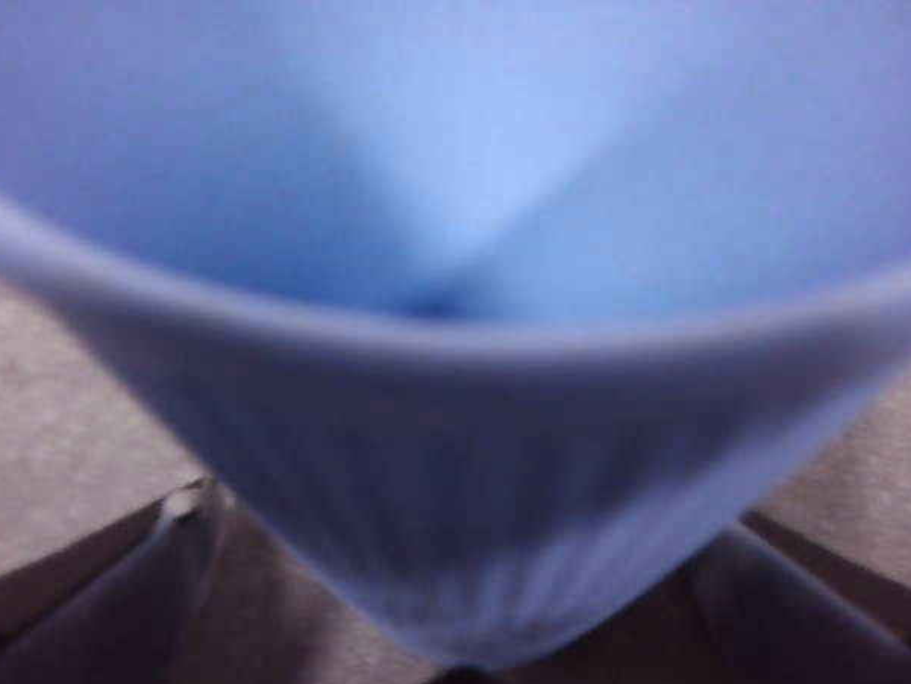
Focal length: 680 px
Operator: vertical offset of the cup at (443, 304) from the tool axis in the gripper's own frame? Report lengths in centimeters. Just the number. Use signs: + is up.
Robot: 3.1
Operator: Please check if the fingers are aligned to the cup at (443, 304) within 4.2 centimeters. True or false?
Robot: True.
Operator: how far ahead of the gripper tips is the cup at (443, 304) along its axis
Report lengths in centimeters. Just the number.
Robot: 2.7
